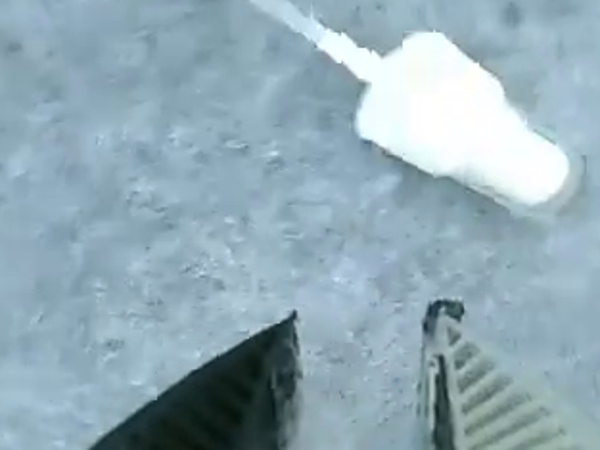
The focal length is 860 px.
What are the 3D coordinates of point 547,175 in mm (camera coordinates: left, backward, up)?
(-52, -179, 10)

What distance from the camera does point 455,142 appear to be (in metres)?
0.17

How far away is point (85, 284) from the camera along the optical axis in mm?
182

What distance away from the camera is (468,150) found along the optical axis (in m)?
0.17

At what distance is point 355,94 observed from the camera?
0.17m

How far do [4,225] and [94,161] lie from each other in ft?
0.07

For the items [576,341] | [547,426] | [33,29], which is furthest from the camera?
[576,341]

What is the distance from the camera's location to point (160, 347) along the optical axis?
19.2 cm

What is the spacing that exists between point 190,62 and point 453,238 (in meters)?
0.07

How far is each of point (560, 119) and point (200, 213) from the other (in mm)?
76

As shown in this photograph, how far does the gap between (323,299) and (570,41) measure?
0.245 ft

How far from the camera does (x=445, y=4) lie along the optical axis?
16.0 centimetres

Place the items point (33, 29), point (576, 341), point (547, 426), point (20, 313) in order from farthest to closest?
point (576, 341), point (20, 313), point (33, 29), point (547, 426)

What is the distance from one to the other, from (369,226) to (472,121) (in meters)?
0.03

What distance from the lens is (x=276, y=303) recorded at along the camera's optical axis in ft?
0.62

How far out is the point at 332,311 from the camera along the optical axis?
0.629 ft

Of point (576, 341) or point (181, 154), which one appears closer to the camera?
point (181, 154)

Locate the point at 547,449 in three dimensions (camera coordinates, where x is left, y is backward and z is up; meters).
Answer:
(-0.028, -0.098, -0.026)

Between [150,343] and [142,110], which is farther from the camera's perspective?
[150,343]

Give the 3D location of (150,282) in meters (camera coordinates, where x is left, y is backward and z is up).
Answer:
(0.031, -0.183, -0.012)

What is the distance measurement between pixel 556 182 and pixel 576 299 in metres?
0.03

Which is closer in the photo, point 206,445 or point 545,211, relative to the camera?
point 206,445

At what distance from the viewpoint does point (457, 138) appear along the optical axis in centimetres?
16.9
